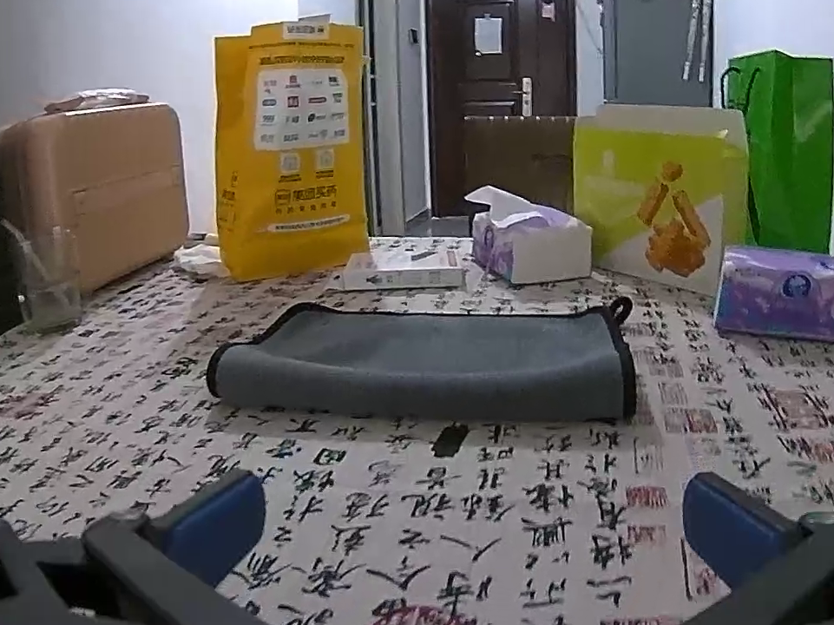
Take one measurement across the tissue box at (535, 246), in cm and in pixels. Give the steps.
True size ≈ 15.0 cm
Edges: (472, 224), (590, 266)
Size in pixels = √((590 - 472)² + (266 - 224)²) = 125 px
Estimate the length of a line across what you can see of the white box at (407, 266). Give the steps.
True size ≈ 13.0 cm
Edges: (345, 268), (465, 265)
Size in pixels = √((465 - 345)² + (268 - 265)²) = 120 px
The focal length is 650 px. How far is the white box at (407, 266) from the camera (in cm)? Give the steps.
Depth = focal length · true size / size in pixels = 650 · 13.0 / 120 = 70.4 cm
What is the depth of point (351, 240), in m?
0.79
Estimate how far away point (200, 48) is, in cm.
280.6
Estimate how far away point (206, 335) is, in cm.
56.3
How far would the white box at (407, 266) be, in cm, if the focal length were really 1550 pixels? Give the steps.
Depth = focal length · true size / size in pixels = 1550 · 13.0 / 120 = 167.9 cm
